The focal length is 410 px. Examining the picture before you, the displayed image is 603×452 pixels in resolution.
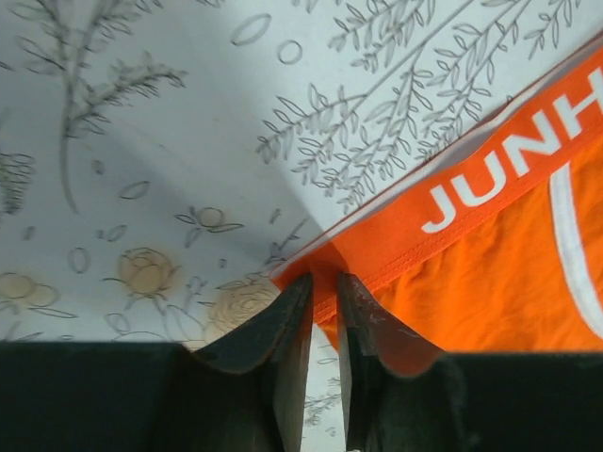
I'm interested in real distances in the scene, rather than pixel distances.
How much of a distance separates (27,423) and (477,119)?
0.447 ft

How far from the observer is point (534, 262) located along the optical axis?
16.8 centimetres

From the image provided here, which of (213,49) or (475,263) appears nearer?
(213,49)

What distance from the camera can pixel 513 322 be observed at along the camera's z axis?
186 mm

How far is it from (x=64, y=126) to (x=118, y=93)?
0.055ft

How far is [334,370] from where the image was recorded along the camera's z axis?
18.9 centimetres

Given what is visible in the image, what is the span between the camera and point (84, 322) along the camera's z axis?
144mm

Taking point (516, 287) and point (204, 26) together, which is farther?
point (516, 287)

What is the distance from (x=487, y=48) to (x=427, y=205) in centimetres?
5.3

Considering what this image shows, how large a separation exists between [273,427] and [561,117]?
0.135m

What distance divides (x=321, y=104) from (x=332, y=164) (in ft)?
0.065

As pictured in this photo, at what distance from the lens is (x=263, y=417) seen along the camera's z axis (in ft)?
0.186

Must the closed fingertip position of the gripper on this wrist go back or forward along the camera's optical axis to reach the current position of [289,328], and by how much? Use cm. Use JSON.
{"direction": "back", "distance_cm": 5.7}

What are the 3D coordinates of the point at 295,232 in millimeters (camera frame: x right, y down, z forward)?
(-2, 2, 141)

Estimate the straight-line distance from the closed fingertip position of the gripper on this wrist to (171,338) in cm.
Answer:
6.1

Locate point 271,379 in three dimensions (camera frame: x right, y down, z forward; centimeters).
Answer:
(-0.4, 2.3, 6.1)

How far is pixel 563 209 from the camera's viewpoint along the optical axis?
15.6cm

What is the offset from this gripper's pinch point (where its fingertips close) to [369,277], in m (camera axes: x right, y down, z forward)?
(0.019, -0.001, 0.003)

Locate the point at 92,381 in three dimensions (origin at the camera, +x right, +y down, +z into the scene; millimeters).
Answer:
(-16, 12, 33)

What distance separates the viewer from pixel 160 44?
10.2 centimetres

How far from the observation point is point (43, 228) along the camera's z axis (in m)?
0.122

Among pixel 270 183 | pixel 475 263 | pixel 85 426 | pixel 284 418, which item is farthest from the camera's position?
pixel 475 263

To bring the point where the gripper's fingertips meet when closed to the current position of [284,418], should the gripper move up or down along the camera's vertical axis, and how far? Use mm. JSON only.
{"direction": "down", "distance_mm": 17}

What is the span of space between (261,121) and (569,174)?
0.118 m

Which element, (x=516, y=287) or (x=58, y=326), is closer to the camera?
(x=58, y=326)

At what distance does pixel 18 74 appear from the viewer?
3.93 inches

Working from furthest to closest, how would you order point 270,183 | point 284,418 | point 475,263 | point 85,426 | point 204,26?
point 475,263 > point 270,183 > point 204,26 > point 284,418 > point 85,426
